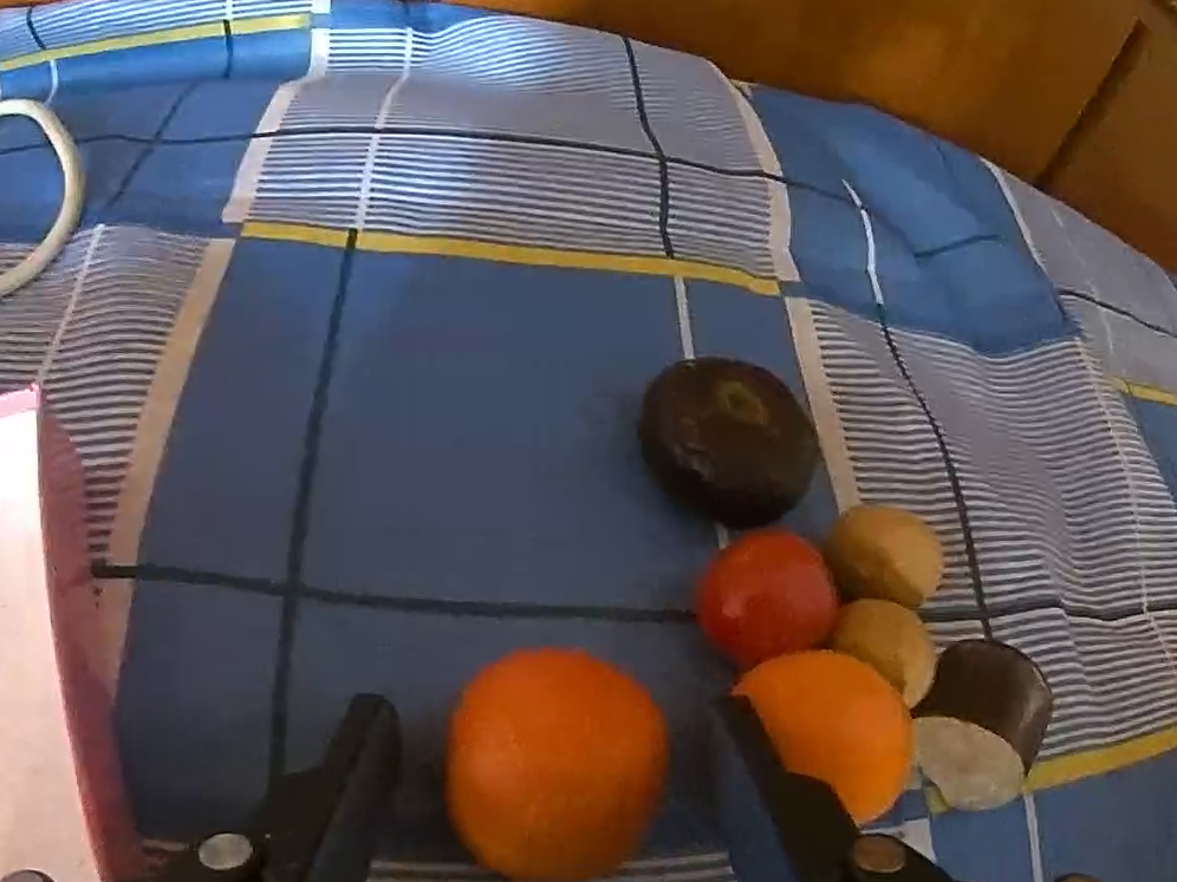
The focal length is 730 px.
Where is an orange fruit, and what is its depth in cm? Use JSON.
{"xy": [557, 744], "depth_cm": 10.2}
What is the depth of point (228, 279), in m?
0.176
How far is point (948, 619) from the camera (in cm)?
16.9
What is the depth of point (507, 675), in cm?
11.1
